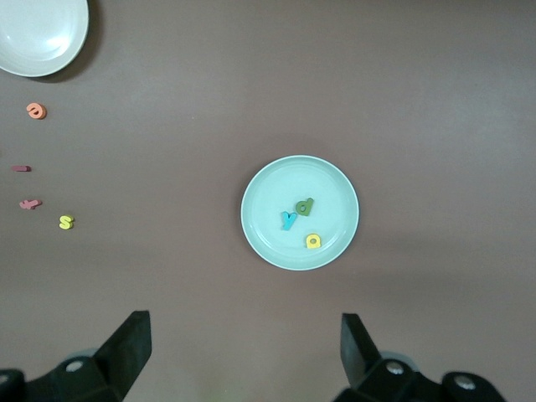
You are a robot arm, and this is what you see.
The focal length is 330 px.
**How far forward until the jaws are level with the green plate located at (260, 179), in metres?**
0.391 m

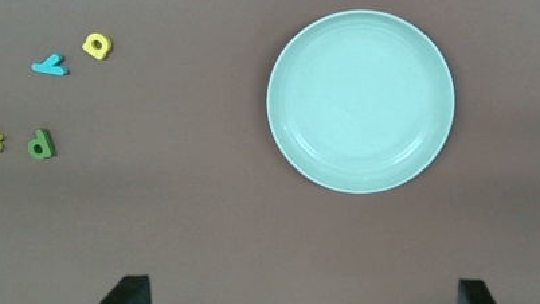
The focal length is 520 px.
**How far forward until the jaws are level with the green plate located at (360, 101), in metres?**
0.410 m

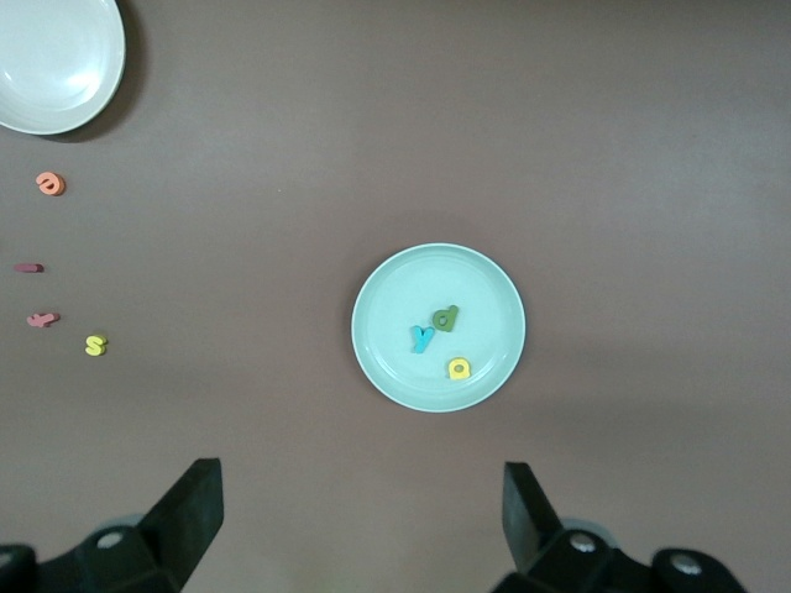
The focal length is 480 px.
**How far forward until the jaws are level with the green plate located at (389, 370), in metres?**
0.404 m

